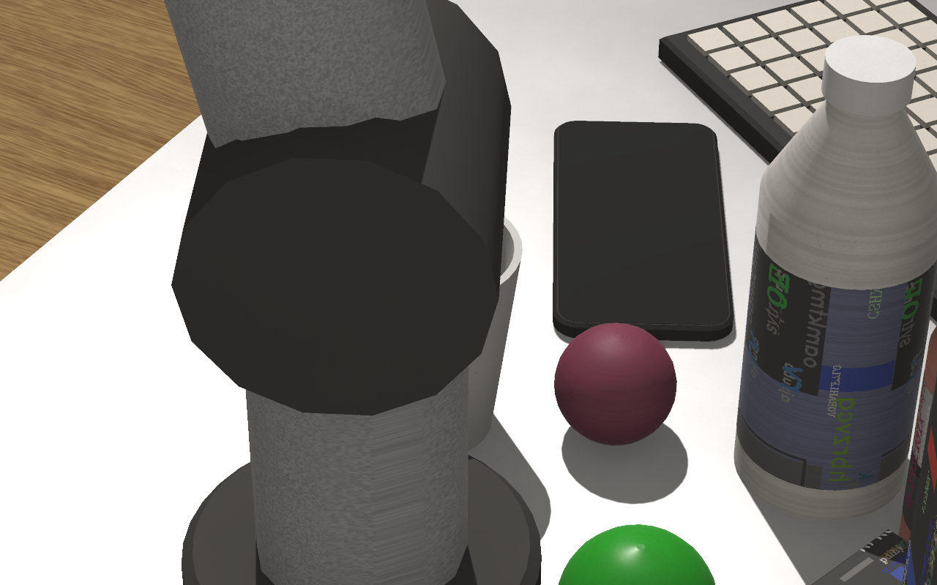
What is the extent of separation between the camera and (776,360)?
0.83 m

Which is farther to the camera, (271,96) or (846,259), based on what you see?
(846,259)

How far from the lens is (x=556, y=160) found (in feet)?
3.39

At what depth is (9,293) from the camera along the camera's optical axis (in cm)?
96.7

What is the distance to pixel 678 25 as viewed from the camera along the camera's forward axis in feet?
3.74

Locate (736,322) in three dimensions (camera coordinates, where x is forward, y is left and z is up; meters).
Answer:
(0.953, -0.109, -0.012)

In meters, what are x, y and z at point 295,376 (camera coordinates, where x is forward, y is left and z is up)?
(0.691, 0.051, -0.025)

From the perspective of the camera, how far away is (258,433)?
0.75 metres

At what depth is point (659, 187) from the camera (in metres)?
1.01

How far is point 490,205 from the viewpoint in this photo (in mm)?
678

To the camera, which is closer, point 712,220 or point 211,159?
point 211,159

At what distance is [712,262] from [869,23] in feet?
0.65

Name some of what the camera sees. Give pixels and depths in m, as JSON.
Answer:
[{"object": "ball", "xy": [615, 384], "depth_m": 0.862}, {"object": "phone", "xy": [640, 230], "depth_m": 0.990}]

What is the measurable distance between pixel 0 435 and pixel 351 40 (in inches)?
12.44

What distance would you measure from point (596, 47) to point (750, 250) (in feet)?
0.57

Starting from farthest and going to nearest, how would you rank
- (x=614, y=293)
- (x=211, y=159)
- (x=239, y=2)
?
(x=614, y=293) → (x=211, y=159) → (x=239, y=2)

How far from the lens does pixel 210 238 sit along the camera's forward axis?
66.2cm

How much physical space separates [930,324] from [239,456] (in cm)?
28.6
